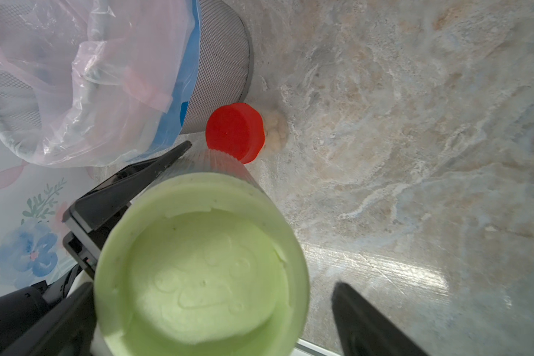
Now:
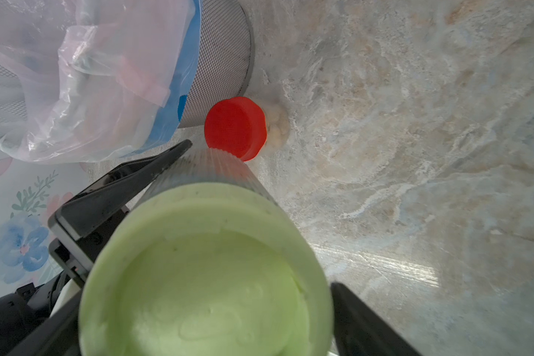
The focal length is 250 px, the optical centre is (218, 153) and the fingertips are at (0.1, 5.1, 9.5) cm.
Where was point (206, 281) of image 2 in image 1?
[201, 252]
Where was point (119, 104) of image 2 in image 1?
[126, 111]
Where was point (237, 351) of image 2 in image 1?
[229, 319]
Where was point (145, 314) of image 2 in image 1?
[149, 285]
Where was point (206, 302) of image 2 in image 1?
[201, 274]
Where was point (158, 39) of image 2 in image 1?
[161, 51]
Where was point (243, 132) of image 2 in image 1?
[242, 136]
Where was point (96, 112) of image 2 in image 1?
[105, 118]
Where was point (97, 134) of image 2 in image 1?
[105, 138]
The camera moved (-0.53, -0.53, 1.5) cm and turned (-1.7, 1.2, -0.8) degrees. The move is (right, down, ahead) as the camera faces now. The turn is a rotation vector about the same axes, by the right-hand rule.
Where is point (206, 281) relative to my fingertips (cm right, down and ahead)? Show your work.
Same point in image 1: (201, 252)
Lens distortion: small
Without the rotation = (201, 252) rotated by (1.7, -1.2, 0.8) degrees = (195, 243)
Parallax in y = 243 - 281 = -38 px
Pixels from centre = 243 - 153 = 90 px
Depth = (focal length * move down - pixels from centre * move ahead) / parallax = (250 * (-0.53) - 90 * 1.5) / (-38) = (-132.5 - 135) / (-38) = -267.5 / (-38) = 7.0 cm
Right of the camera: about -0.3 cm
Down from the camera: about 3.4 cm
Offset = (right, down, depth) - fingertips = (-0.3, 3.4, 7.0) - (0.1, 5.1, 9.5) = (-0.4, -1.7, -2.5) cm
If I closed now, would that point be between the fingertips? no
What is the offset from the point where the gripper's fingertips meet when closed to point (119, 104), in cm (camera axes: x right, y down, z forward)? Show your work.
Same point in image 1: (126, 111)
Lens distortion: small
Without the rotation = (126, 111) rotated by (1.7, -1.2, 0.8) degrees = (120, 102)
Parallax in y = 102 - 104 = -2 px, too small to triangulate
Depth by eye: about 19.6 cm
Right of the camera: about -7.7 cm
Down from the camera: about -3.5 cm
Offset = (right, down, depth) - fingertips = (-7.7, -3.5, 19.6) - (0.1, 5.1, 9.5) = (-7.8, -8.6, 10.1) cm
If I closed now, would that point be between the fingertips? no
